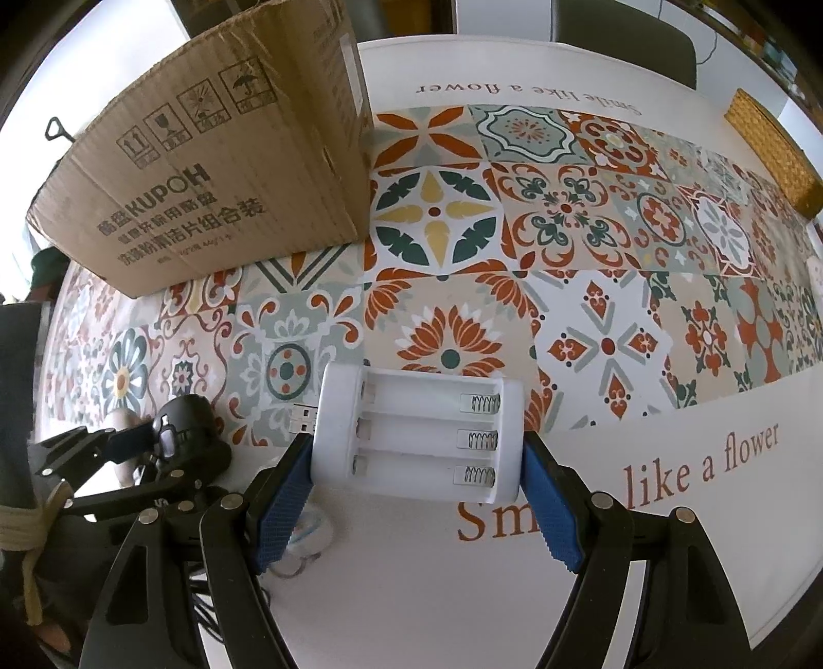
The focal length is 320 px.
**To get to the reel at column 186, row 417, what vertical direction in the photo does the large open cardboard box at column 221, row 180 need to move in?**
down

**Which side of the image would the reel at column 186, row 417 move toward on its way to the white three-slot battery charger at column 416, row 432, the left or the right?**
right

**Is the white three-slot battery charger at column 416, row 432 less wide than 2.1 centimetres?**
no

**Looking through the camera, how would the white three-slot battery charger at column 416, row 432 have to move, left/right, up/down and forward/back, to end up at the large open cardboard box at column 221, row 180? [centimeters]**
left by 9.6; up by 11.3; forward by 0.6

